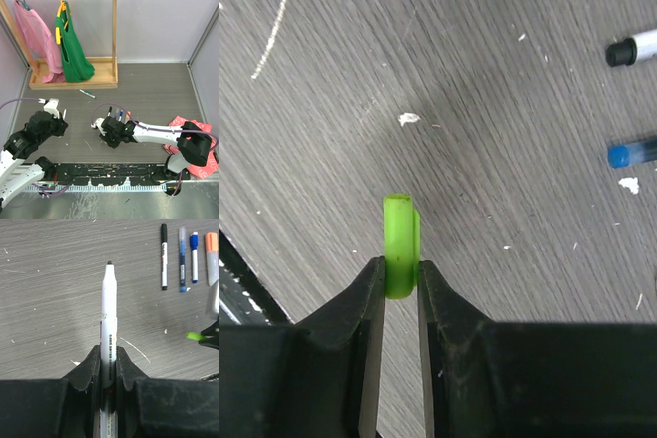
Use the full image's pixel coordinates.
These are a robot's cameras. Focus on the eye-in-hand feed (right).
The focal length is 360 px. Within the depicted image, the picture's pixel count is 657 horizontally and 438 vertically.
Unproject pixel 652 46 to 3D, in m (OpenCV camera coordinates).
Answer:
(0.082, -0.066, 0.145)

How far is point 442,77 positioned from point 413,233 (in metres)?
0.070

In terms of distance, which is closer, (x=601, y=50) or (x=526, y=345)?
(x=526, y=345)

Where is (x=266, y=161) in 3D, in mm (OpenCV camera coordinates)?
(-83, -28, 168)

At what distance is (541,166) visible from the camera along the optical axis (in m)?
0.170

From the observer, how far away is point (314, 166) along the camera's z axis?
0.169 metres

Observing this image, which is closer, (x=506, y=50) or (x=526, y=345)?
(x=526, y=345)

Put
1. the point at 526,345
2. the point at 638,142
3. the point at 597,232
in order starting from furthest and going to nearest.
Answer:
1. the point at 597,232
2. the point at 638,142
3. the point at 526,345

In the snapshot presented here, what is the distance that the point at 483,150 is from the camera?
0.167m

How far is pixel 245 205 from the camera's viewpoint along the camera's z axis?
175 mm

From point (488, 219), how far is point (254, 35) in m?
0.134

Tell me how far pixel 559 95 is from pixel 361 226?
109 millimetres

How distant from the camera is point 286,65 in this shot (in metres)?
0.153

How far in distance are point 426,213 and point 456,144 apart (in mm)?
36

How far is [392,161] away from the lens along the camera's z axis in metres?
0.168

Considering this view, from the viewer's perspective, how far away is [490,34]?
150 mm

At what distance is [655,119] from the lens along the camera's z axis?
0.535 ft
